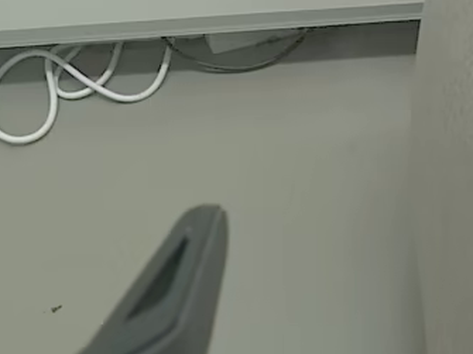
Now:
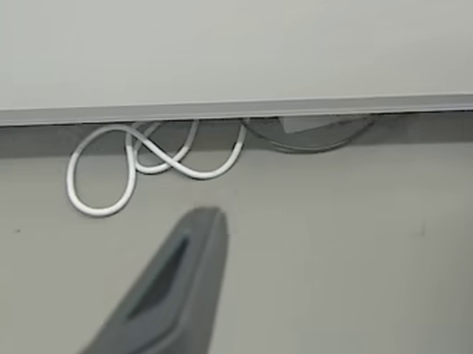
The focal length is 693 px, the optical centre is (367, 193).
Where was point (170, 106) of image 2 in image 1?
[91, 27]
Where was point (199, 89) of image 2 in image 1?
[117, 8]
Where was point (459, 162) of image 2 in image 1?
[393, 77]
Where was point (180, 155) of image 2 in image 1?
[103, 79]
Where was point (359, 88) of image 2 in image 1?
[283, 2]
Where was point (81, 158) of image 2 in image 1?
out of view
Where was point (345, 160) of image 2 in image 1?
[274, 78]
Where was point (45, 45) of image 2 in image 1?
out of view
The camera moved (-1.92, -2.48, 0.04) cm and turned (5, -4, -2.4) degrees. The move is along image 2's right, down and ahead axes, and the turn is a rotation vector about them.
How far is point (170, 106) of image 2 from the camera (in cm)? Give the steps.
In image 1: (91, 27)
Lens distortion: small
With the camera's turn undone = (91, 27) rotated by (-5, 4, 2.4) degrees = (155, 83)
Shift in y = 83 - 106 = -23 px
Pixels from centre = 83 - 193 = -110 px
Depth = (focal length * move down - pixels from centre * move ahead) / shift = (693 * (-2.48) - (-110) * 0.04) / (-23) = (-1718.64 - (-4.4)) / (-23) = -1714.24 / (-23) = 74.5 cm
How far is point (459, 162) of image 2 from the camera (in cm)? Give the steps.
In image 1: (393, 77)
Lens distortion: small
With the camera's turn undone = (393, 77) rotated by (-5, 4, 2.4) degrees = (445, 140)
Shift in y = 140 - 162 = -22 px
Pixels from centre = 140 - 193 = -53 px
Depth = (focal length * move down - pixels from centre * move ahead) / shift = (693 * (-2.48) - (-53) * 0.04) / (-22) = (-1718.64 - (-2.12)) / (-22) = -1716.52 / (-22) = 78.0 cm
